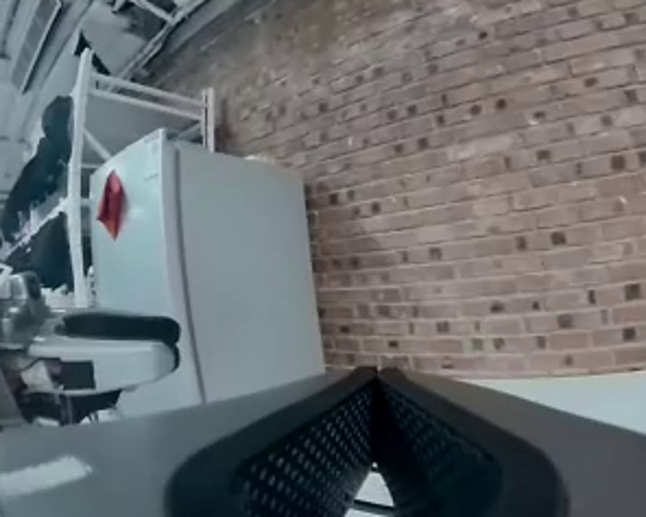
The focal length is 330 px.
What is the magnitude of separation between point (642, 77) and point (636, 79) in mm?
20

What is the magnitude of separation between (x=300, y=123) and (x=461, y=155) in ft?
2.129

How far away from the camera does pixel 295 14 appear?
1.203m

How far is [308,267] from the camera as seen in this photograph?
1150 mm

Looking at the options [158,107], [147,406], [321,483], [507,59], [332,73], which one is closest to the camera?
[321,483]

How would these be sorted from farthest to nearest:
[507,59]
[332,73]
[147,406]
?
[332,73] → [147,406] → [507,59]

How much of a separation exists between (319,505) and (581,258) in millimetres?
917

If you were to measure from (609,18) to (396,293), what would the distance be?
1061 millimetres

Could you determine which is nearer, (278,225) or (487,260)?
(487,260)

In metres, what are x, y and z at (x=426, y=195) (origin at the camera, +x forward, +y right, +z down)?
(0.953, 0.311, -0.190)

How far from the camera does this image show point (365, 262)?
43.61 inches

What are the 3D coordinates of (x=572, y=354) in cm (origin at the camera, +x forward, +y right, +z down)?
(74.2, 66.4, 28.6)

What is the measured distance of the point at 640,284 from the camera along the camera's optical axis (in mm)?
619

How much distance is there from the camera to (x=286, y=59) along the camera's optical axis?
124.6cm

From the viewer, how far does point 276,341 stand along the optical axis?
99.1cm

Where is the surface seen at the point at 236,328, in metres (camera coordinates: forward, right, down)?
(0.879, -0.226, 0.183)

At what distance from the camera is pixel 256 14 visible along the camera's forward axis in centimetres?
134.9

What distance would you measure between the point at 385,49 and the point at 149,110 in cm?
101.9

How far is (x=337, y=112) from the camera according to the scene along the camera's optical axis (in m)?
1.119

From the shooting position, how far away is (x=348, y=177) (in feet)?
3.660

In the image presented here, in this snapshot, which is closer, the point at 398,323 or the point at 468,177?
the point at 468,177

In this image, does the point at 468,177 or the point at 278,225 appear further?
the point at 278,225

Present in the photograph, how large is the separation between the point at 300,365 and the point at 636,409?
3.030ft
